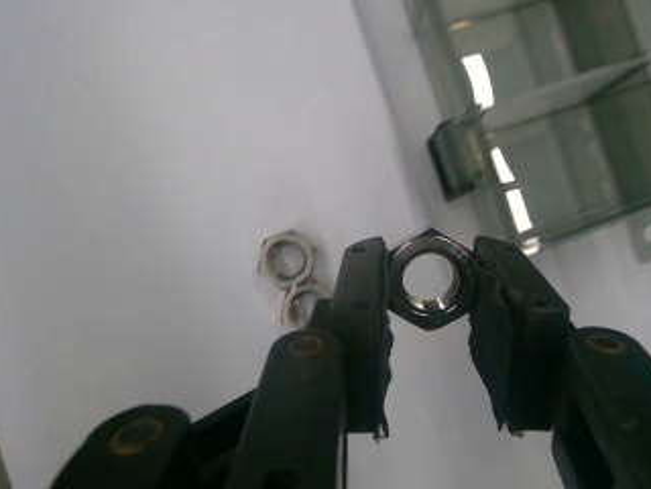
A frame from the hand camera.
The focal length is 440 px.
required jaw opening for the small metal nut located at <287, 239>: 2.0 centimetres.
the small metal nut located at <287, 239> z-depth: 17.0 centimetres.
